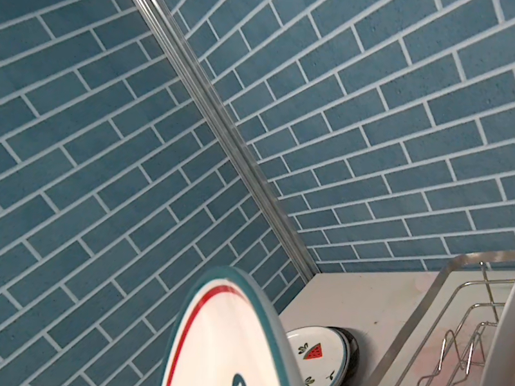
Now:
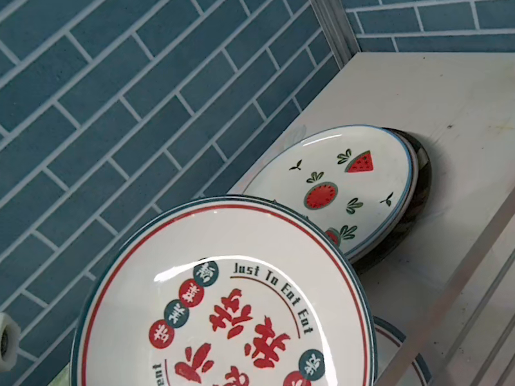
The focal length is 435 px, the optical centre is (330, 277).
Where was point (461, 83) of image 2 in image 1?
[384, 293]
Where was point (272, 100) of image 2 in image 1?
hidden
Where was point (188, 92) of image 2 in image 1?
hidden
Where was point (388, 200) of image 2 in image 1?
[331, 376]
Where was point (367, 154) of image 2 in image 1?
[318, 345]
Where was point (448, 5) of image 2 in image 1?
[371, 244]
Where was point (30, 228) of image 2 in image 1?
out of view
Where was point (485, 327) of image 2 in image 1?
out of view
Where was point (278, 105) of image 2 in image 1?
hidden
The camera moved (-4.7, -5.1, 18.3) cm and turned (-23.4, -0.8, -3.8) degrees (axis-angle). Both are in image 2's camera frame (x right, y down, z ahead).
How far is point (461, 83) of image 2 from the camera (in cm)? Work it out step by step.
Same point in image 1: (384, 293)
Lens distortion: small, but non-square pixels can throw off triangulation
Depth by eye ≈ 53.3 cm
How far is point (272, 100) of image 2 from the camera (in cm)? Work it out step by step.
Same point in image 1: hidden, so can't triangulate
Depth by eye ≈ 70.9 cm
